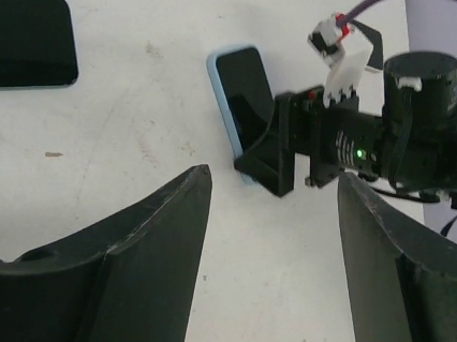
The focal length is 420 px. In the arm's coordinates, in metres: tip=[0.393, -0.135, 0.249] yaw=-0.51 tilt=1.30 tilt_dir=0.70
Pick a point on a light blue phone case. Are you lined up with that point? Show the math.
Light blue phone case: pixel (227, 119)
Spot straight below the gripper: (17, 200)
Offset right in the picture ≈ 0.187 m
Offset up in the picture ≈ 0.098 m
Picture right, in the arm's axes = (cos(yaw), sin(yaw)) = (cos(-0.51), sin(-0.51)) = (0.873, -0.488)
Picture up, in the arm's axes = (-sin(yaw), cos(yaw)) = (0.488, 0.873)
Move = offset right × picture right + offset up × picture up = 0.187 × (0.873, -0.488) + 0.098 × (0.488, 0.873) = (0.211, -0.006) m
Goal = tip + move = (0.393, -0.135) + (0.211, -0.006) = (0.604, -0.141) m
Length of the move = √(0.211² + (-0.006)²) = 0.211 m
Lined up (within 0.02 m)? 0.211 ≥ 0.02, so no
